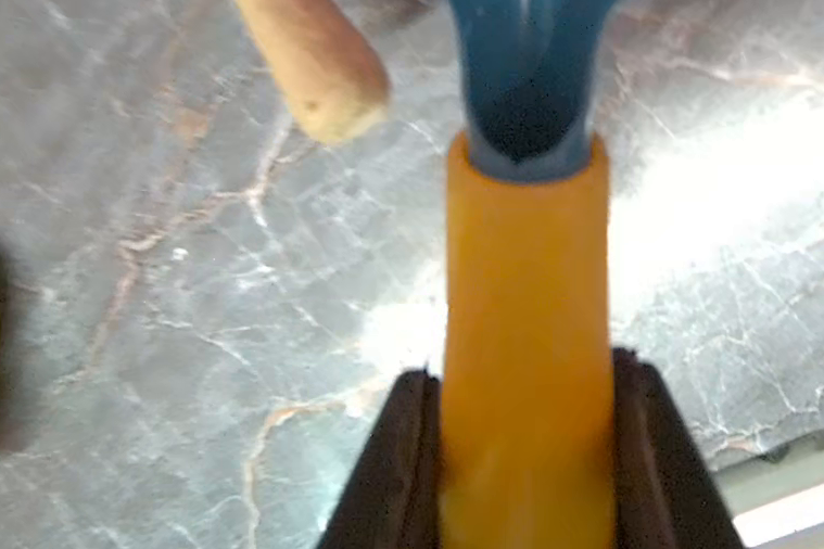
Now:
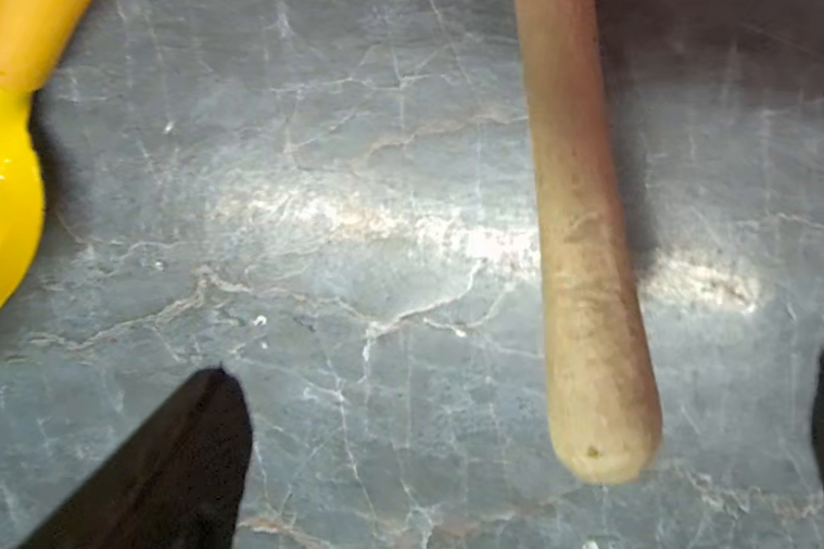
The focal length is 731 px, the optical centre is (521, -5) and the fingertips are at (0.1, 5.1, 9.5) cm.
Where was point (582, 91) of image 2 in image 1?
out of view
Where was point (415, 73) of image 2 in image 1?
out of view
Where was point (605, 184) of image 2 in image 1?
out of view
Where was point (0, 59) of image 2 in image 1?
out of view
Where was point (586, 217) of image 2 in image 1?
out of view
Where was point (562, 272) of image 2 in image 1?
[246, 3]
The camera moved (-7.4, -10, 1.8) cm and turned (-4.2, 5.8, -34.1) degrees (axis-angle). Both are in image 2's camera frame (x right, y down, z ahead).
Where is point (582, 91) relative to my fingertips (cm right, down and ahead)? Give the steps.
In image 1: out of view, so can't triangulate
Depth ≈ 15.0 cm
Right of the camera ≈ 1.3 cm
Down from the camera ≈ 1.8 cm
Offset = (right, down, depth) - fingertips = (1.3, 1.8, 15.0) - (0.1, 5.1, 9.5) = (1.2, -3.3, 5.5) cm
Between the fingers? no
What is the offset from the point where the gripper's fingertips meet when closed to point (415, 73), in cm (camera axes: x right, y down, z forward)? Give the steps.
In image 1: out of view, so can't triangulate
Depth ≈ 18.0 cm
Right of the camera = (x - centre x) × depth / focal length = (415 - 521) × 18.0 / 731 = -2.6 cm
Down from the camera = (y - centre y) × depth / focal length = (73 - (-5)) × 18.0 / 731 = 1.9 cm
Offset = (right, down, depth) - fingertips = (-2.6, 1.9, 18.0) - (0.1, 5.1, 9.5) = (-2.7, -3.2, 8.5) cm
Between the fingers? no
